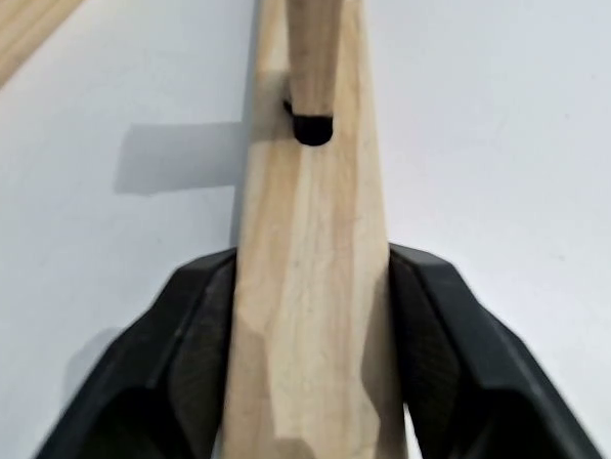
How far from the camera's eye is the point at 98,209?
99 mm

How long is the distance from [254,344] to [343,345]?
0.02 meters

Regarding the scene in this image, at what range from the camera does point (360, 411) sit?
69mm

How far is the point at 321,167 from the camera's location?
0.10 metres

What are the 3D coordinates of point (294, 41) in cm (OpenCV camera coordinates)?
(-0.3, -4.1, 7.0)

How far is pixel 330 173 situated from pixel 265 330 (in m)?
0.05

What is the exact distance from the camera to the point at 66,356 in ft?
0.27

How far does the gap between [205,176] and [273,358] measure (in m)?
0.06

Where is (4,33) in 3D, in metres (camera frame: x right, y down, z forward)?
(-0.108, -0.071, 0.110)

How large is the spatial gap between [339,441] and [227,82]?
4.76 inches

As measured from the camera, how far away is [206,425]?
64 millimetres

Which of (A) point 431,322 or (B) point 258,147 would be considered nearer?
(A) point 431,322

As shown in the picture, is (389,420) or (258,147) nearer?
(389,420)

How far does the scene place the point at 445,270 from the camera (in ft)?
0.23

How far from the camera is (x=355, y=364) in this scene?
0.07m

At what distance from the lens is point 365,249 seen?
0.09 metres

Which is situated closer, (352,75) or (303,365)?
(303,365)

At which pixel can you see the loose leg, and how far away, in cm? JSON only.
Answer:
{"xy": [312, 290], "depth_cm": 8.0}
